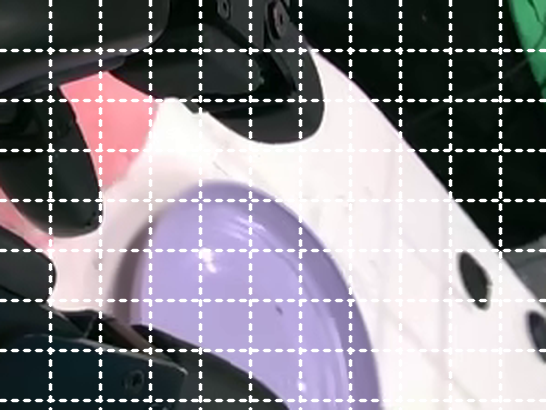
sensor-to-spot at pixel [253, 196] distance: 45 cm.
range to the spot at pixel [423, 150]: 101 cm.
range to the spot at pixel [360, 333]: 48 cm.
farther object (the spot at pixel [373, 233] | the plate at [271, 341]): The spot at pixel [373, 233].
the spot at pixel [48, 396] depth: 9 cm.
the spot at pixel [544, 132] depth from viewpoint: 97 cm.
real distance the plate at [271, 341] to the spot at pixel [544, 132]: 66 cm.
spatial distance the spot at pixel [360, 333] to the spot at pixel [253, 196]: 11 cm.
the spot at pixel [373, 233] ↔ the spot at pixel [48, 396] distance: 51 cm.
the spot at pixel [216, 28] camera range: 13 cm.
